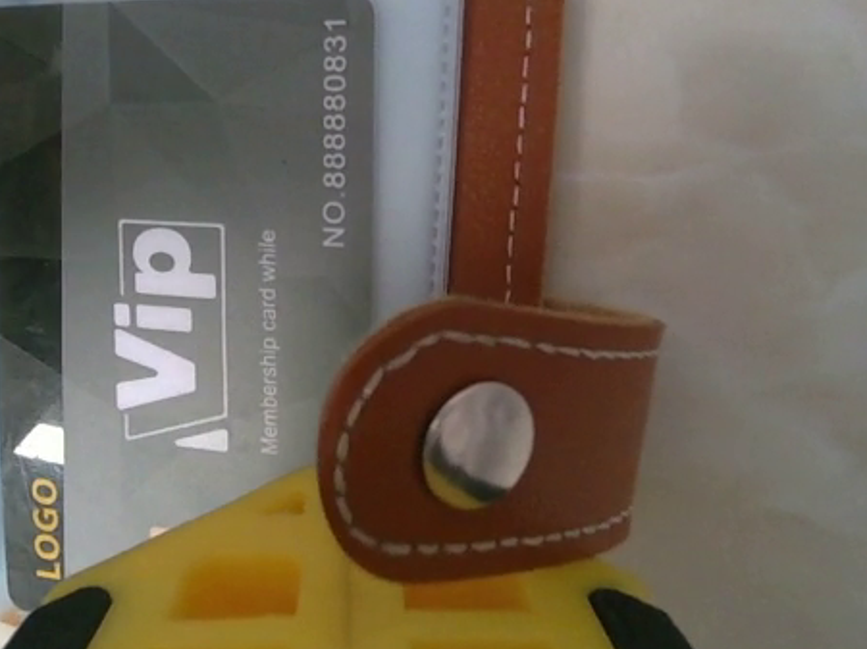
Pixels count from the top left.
With x increasing rightward, is the step dx from the grey card located at (x=187, y=139) to the image centre positive?
Answer:
yes
If one sentence says the grey card located at (x=187, y=139) is not left of centre and another says the grey card located at (x=187, y=139) is not right of centre, which sentence is correct, the second or the first?
Answer:
the second
